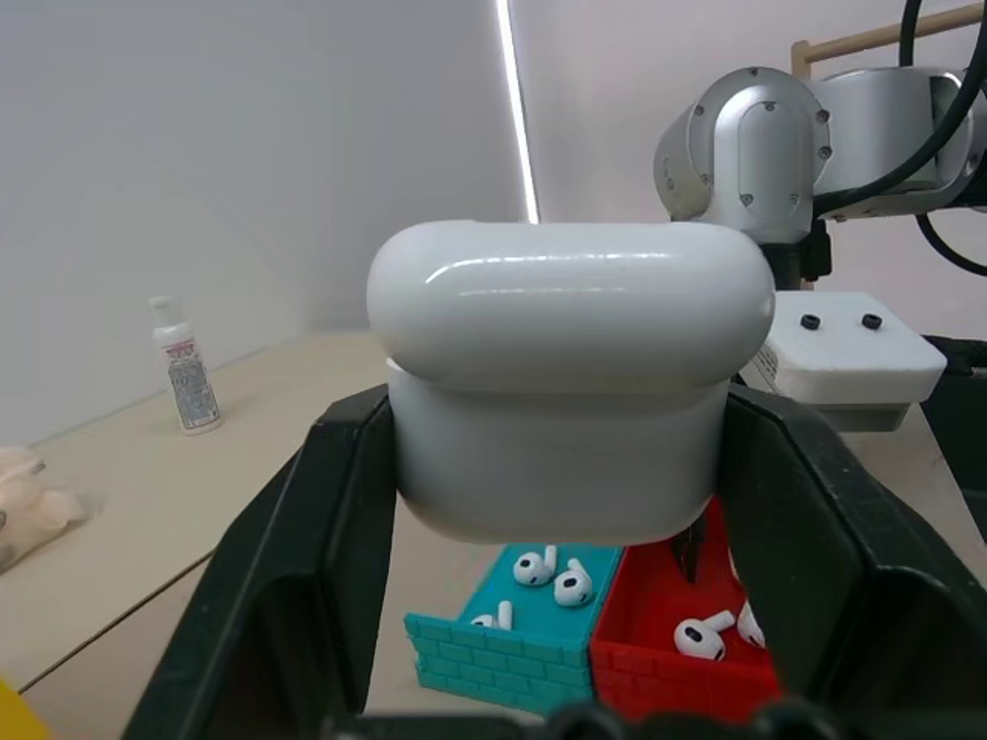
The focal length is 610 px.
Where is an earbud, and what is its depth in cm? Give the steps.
Position in the image: (532, 571)
Edges: (515, 565), (555, 565)
Span in the image = 555 - 515 = 40 px
True span ≈ 1.9 cm
Distance from the camera = focal length × true span / span in the image = 610 × 1.9 / 40 = 29.0 cm
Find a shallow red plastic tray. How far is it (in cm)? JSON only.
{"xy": [642, 677], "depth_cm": 19.2}
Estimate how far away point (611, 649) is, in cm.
19.5
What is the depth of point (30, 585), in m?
0.35
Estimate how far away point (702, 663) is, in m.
0.18
